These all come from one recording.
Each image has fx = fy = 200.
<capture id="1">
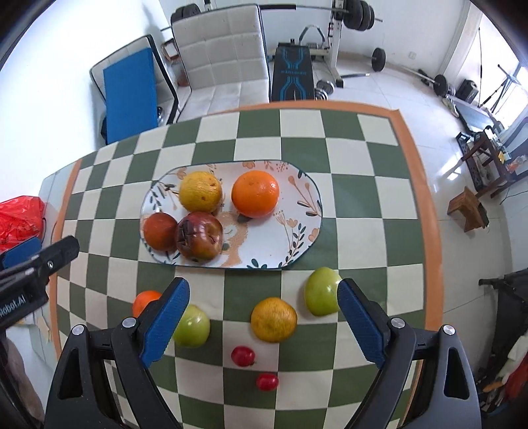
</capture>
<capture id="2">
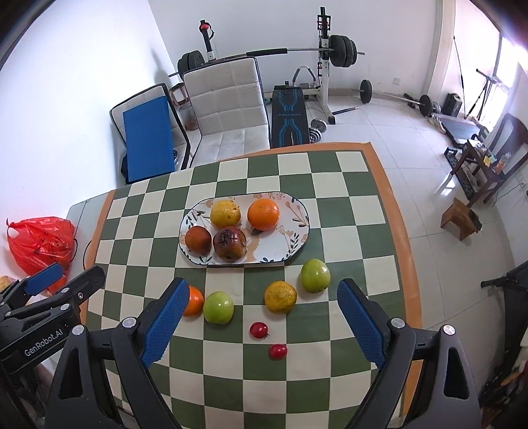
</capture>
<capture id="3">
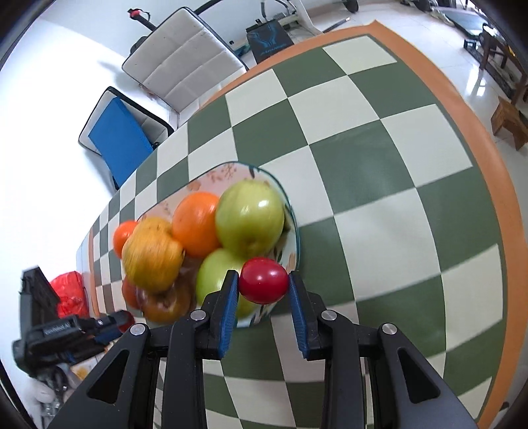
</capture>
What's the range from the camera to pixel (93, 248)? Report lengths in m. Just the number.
0.465

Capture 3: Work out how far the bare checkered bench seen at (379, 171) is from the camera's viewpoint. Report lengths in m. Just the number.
0.152

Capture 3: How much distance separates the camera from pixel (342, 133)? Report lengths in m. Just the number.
0.172

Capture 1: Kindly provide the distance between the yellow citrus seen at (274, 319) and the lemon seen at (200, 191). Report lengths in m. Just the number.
0.179

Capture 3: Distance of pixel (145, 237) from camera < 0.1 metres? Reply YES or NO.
NO

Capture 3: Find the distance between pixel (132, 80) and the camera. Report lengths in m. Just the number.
1.178

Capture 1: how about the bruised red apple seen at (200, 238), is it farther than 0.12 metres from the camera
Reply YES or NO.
YES

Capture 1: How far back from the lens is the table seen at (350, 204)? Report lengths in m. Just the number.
0.292

